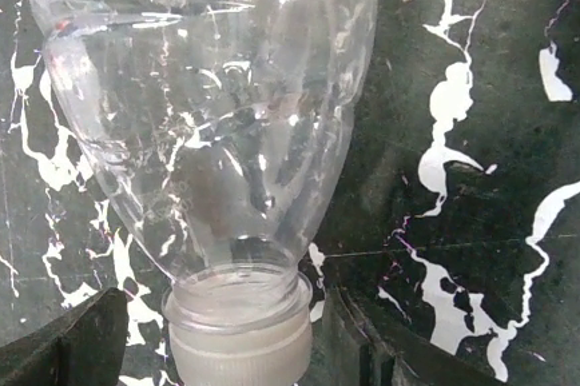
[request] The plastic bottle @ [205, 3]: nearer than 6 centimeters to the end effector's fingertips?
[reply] No
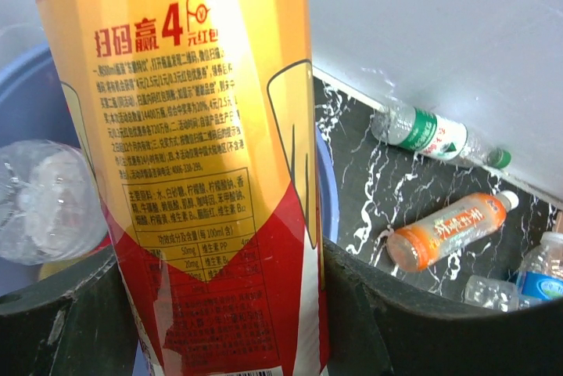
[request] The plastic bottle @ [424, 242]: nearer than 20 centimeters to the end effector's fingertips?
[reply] No
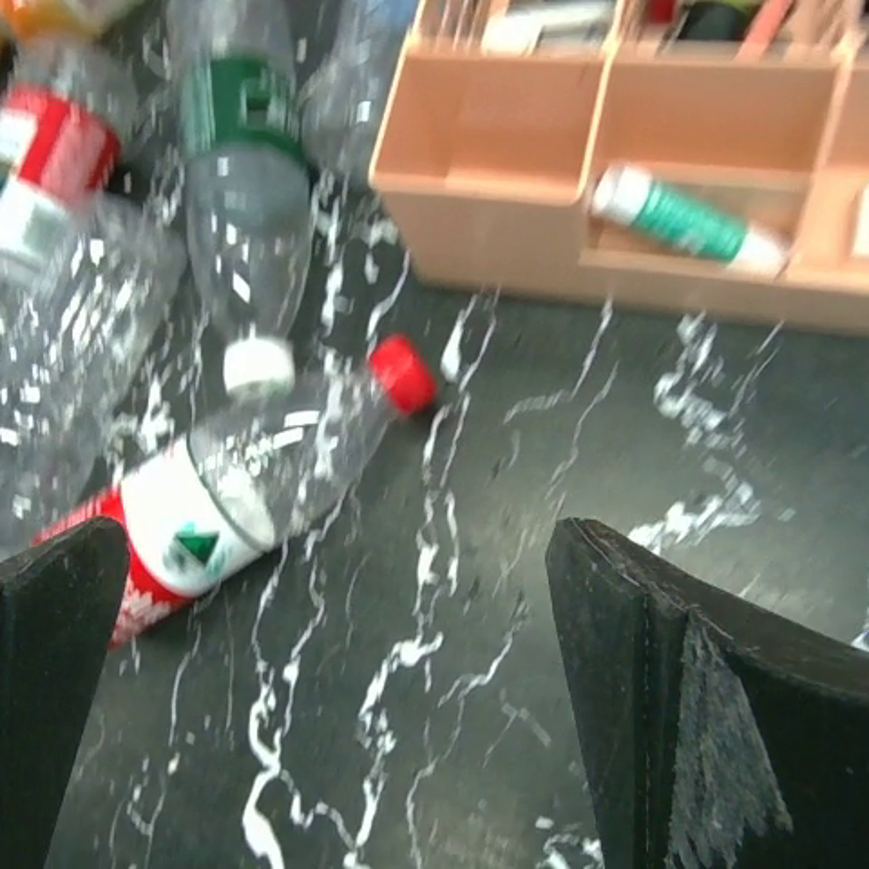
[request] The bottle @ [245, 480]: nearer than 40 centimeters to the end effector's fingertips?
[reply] Yes
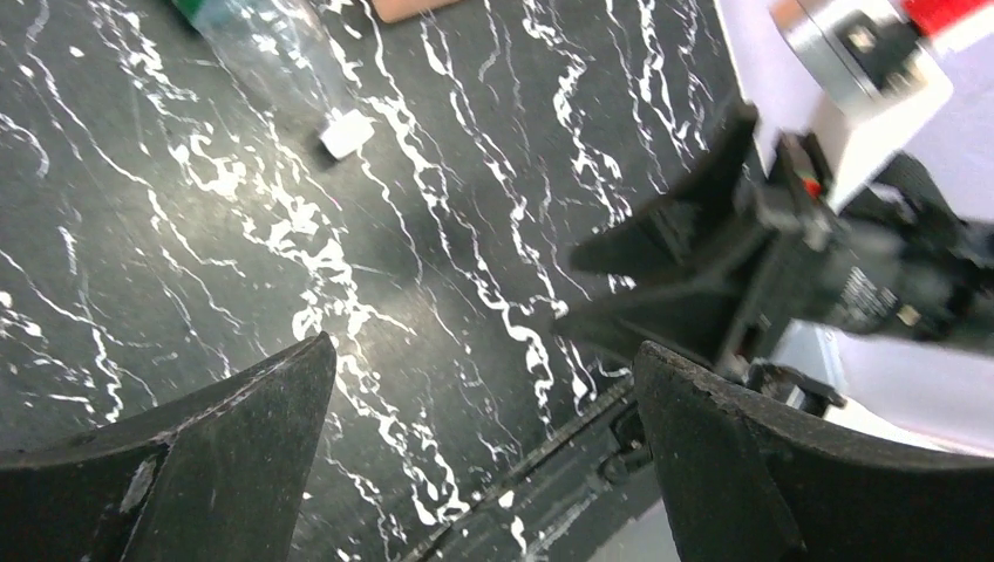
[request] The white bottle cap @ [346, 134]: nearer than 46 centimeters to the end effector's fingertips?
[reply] Yes
